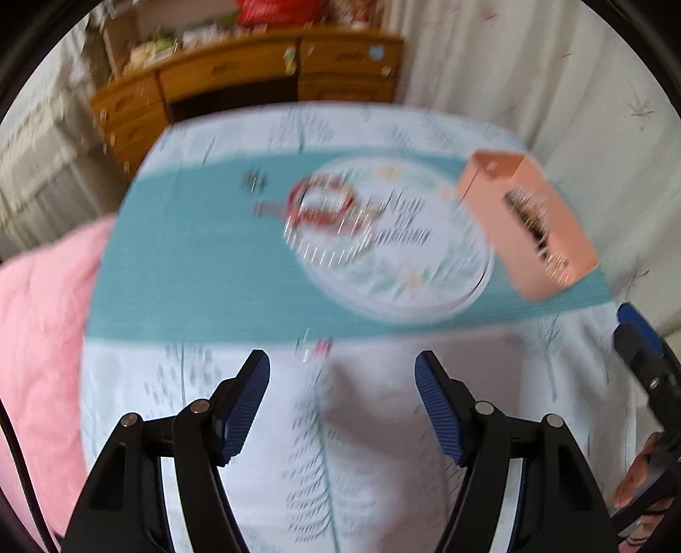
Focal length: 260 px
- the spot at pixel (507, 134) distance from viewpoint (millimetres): 369
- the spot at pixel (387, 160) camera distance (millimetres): 282
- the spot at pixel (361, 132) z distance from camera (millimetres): 308
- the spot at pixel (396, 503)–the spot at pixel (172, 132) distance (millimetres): 552
